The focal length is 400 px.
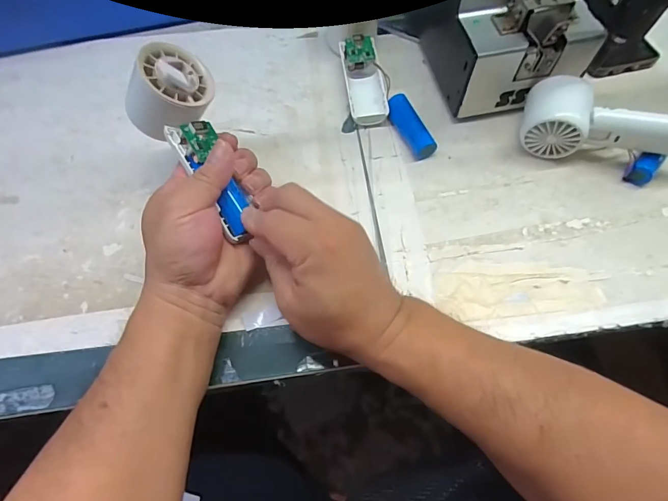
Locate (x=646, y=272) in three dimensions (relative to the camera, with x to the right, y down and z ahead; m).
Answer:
(0.264, 0.019, 0.341)

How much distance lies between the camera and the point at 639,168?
36.7 cm

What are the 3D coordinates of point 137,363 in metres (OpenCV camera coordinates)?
(-0.127, 0.073, 0.261)

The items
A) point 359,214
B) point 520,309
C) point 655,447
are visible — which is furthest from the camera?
point 359,214

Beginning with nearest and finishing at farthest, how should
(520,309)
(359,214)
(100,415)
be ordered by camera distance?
(100,415) → (520,309) → (359,214)

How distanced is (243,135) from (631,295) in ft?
1.245

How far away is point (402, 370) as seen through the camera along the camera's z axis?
0.262m

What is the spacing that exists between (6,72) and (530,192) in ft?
1.842

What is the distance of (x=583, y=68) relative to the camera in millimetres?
386

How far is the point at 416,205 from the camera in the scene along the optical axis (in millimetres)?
377

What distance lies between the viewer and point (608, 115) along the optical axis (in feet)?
1.170

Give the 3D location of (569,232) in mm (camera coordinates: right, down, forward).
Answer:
(211, -16, 360)

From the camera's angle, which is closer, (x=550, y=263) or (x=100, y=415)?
(x=100, y=415)

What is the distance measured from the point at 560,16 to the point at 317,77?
237 mm

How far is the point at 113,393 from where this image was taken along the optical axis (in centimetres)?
24.9

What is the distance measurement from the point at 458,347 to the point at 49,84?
1.587 feet

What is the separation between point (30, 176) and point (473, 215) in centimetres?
42.6

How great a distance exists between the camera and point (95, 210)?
37.7 centimetres

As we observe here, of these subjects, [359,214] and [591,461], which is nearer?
[591,461]

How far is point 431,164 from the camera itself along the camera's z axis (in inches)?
15.59

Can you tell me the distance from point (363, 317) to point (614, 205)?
27.9cm

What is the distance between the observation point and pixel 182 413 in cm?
27.2

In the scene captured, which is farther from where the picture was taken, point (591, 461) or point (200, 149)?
point (200, 149)
